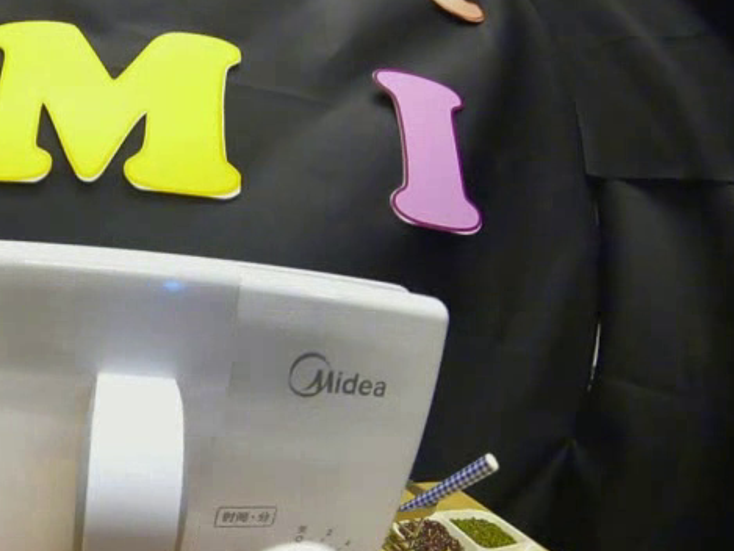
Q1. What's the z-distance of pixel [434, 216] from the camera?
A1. 0.676 m

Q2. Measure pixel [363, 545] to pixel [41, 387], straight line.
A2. 0.112 m

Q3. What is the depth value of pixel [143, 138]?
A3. 0.541 m

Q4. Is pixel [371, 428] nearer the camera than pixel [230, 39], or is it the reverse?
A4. Pixel [371, 428]

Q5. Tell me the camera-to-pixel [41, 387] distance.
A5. 0.089 m

